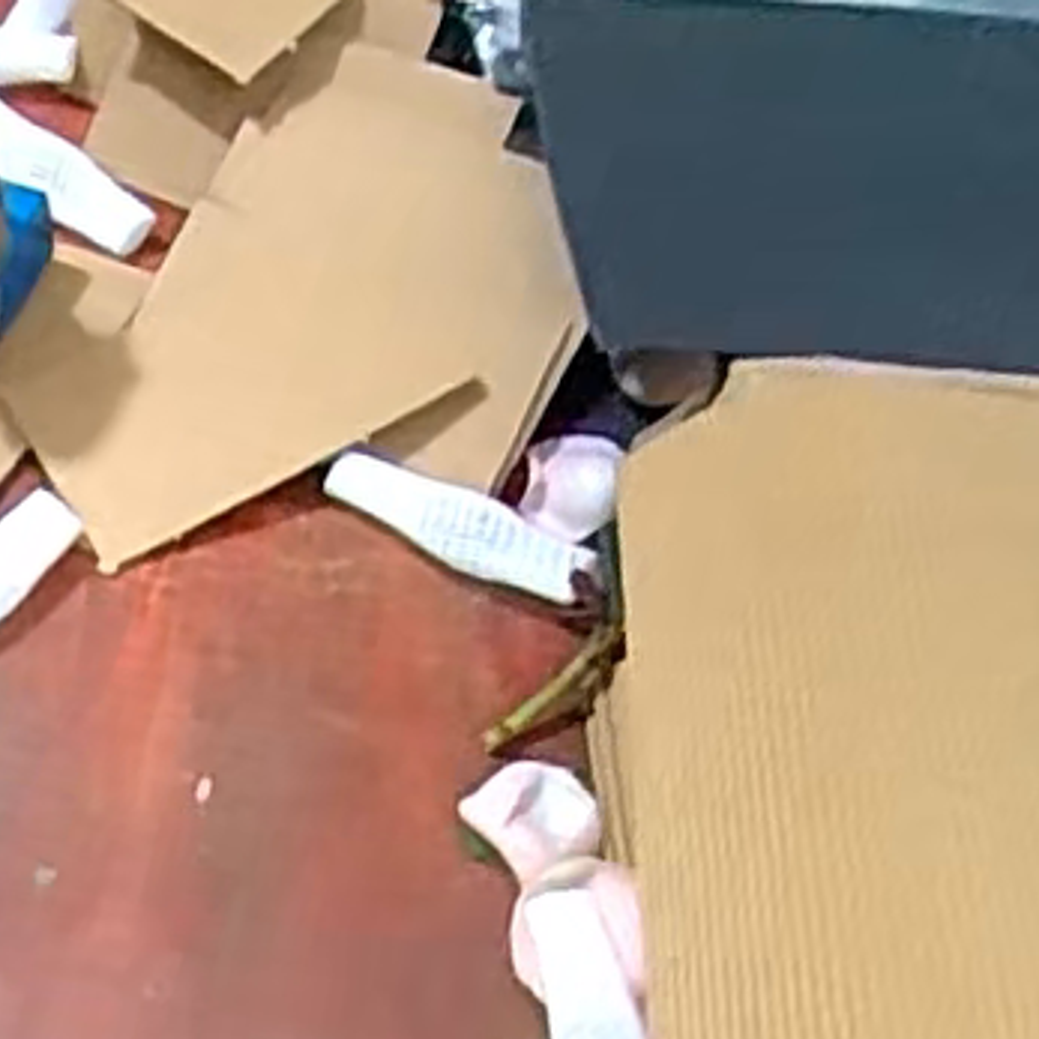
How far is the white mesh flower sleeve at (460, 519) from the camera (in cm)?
55.3
